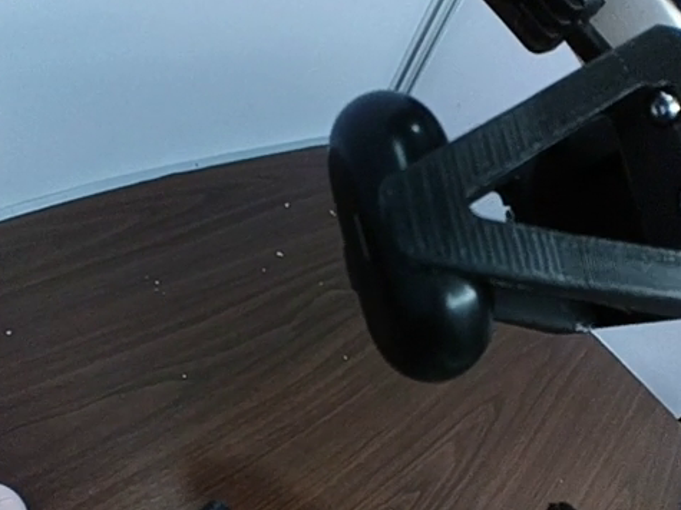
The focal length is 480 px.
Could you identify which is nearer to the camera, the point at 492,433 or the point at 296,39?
the point at 492,433

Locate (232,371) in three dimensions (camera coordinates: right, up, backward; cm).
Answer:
(-9.0, -9.6, -38.6)

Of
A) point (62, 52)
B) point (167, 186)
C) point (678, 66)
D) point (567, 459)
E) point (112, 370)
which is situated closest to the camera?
point (678, 66)

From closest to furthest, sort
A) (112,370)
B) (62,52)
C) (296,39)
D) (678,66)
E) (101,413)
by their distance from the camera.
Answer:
1. (678,66)
2. (101,413)
3. (112,370)
4. (62,52)
5. (296,39)

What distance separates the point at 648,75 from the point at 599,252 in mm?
42

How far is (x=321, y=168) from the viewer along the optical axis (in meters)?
0.665

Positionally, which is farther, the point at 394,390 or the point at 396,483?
the point at 394,390

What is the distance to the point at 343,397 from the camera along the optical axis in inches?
15.96

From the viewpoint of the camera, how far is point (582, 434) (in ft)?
1.518

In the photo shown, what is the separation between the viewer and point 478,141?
0.088m

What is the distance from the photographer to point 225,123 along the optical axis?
589 mm

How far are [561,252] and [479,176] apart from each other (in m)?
0.021

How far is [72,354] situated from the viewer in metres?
0.341

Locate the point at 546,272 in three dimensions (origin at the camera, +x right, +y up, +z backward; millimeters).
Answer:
(37, -3, -82)

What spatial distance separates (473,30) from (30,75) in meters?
0.608

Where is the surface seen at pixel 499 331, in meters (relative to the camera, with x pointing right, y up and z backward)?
(0.187, -0.090, -0.541)

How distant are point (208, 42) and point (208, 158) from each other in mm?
155

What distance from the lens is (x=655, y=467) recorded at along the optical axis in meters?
0.459

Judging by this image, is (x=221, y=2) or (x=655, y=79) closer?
(x=655, y=79)

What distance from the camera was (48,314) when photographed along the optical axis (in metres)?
0.356

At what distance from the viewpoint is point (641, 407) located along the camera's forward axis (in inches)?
20.96

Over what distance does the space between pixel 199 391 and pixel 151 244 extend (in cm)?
16.8

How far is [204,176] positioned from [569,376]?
503 millimetres
